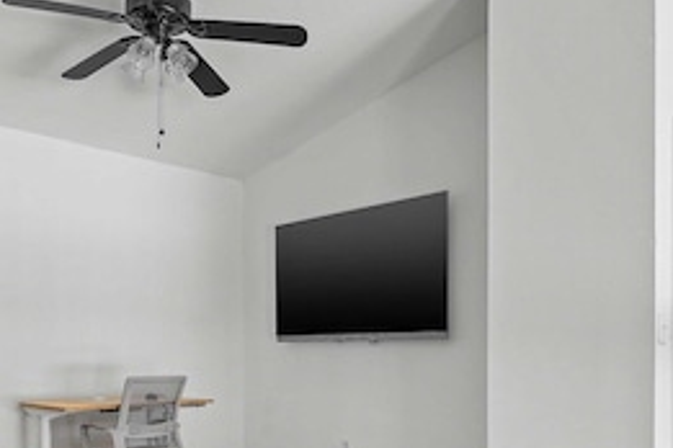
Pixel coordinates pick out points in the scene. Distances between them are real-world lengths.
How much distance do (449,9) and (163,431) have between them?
286 cm

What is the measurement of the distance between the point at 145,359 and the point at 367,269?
1.69 meters

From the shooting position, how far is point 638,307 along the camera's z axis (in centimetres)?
313

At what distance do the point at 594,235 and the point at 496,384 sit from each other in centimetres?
81

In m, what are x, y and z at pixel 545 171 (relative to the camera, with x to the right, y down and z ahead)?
(0.91, -0.21, 3.48)

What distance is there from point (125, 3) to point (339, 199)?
85.3 inches

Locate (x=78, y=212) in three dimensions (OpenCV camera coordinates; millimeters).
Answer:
(-1739, -70, 4724)

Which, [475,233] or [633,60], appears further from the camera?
[475,233]

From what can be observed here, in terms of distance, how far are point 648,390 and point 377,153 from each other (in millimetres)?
2462

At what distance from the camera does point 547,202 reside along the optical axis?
3453mm

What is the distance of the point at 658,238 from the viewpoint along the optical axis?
3150 mm

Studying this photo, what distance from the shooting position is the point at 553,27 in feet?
11.6

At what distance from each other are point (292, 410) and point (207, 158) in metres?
1.96

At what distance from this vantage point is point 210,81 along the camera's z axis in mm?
3519

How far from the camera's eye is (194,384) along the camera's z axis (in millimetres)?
5258

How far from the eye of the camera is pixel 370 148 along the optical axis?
16.5ft

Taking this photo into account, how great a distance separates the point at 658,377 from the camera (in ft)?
10.0

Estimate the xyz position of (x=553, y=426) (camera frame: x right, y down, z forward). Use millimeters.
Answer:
(950, 919, 3276)

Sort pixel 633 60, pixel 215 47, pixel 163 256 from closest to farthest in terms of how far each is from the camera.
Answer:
pixel 633 60, pixel 215 47, pixel 163 256

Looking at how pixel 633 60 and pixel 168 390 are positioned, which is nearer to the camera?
pixel 633 60

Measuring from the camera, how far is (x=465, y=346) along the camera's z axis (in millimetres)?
4379

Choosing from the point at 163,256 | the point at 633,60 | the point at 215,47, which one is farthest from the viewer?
the point at 163,256

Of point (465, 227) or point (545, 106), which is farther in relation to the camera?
point (465, 227)
